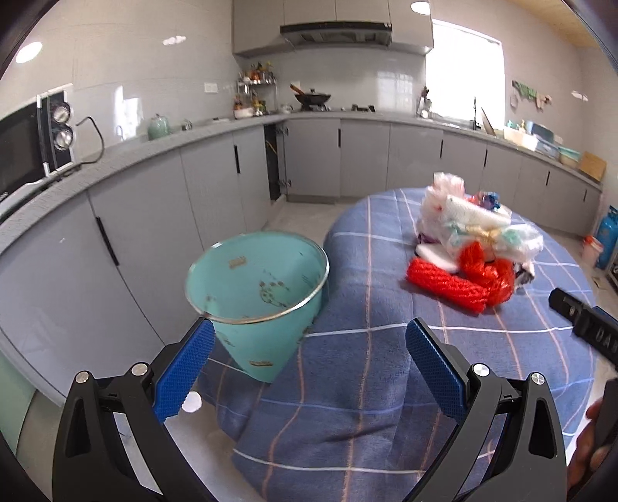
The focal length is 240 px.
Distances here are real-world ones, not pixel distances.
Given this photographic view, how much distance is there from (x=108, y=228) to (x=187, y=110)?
128.1 cm

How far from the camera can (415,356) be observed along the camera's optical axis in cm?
9.4

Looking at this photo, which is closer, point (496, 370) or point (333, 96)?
point (496, 370)

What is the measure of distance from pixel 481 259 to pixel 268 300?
0.42 m

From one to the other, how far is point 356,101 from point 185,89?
5.003ft

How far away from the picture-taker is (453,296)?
24.1 centimetres

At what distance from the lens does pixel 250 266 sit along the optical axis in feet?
1.52

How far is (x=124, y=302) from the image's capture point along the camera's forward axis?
1.712 feet

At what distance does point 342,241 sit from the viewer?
0.37m

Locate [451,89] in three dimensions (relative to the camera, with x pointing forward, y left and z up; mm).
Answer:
(1603, -1393, 1606)

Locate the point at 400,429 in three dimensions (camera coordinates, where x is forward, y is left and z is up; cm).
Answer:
(18.0, -9.2, -17.8)

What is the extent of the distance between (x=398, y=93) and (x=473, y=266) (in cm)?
226.1

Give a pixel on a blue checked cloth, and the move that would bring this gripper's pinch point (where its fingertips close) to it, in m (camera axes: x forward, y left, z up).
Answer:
(367, 347), offset (0.108, -0.063, -0.067)

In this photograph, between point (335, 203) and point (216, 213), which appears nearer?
point (216, 213)

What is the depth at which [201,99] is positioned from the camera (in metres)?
1.38

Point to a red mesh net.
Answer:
[459, 280]

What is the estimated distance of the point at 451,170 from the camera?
5.207 ft

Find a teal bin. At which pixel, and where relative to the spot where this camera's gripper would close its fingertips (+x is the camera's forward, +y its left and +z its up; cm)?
(257, 289), offset (36.4, 11.1, -4.2)

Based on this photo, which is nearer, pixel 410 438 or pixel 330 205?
pixel 410 438

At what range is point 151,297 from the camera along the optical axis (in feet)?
2.10

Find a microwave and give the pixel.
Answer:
(27, 139)
